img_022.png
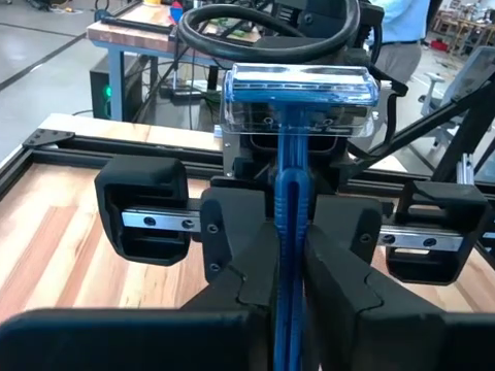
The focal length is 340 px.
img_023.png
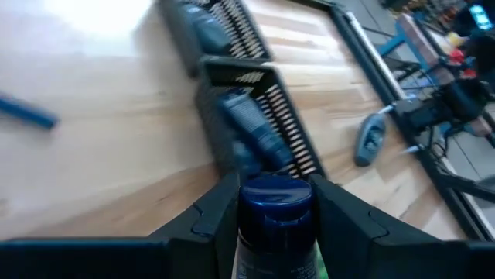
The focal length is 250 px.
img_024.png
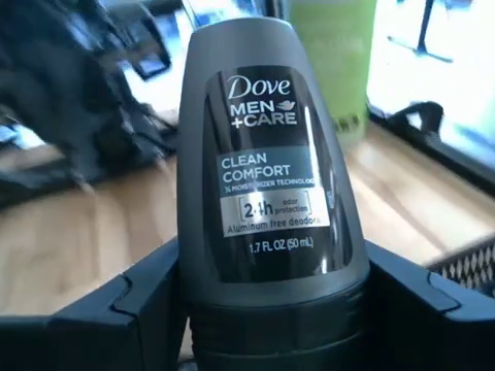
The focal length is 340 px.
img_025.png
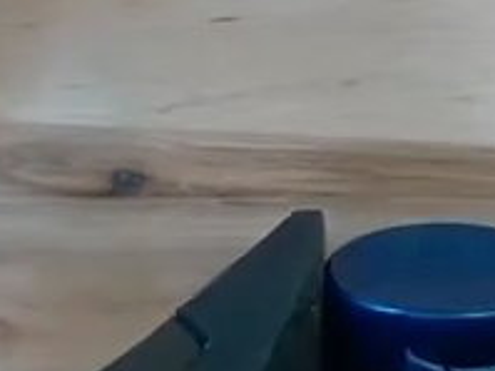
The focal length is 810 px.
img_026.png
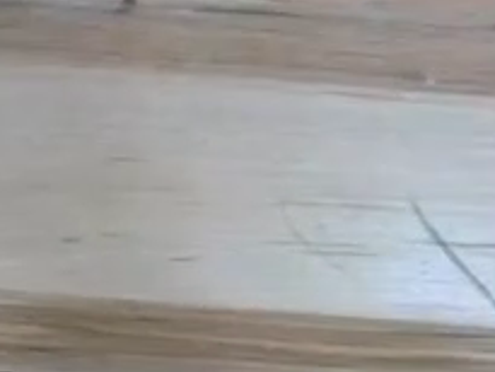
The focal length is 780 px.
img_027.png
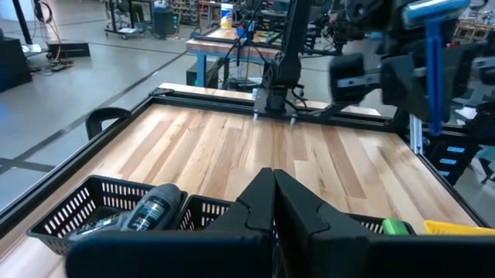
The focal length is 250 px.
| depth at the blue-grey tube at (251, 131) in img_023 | 257 mm. |
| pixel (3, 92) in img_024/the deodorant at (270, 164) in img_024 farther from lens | Pixel (3, 92) in img_024. |
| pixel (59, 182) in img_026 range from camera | 112 mm. |
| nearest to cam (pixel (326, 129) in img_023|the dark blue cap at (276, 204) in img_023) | The dark blue cap at (276, 204) in img_023. |
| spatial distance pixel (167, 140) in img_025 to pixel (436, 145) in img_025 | 39 mm. |
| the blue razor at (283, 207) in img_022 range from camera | 100 mm. |
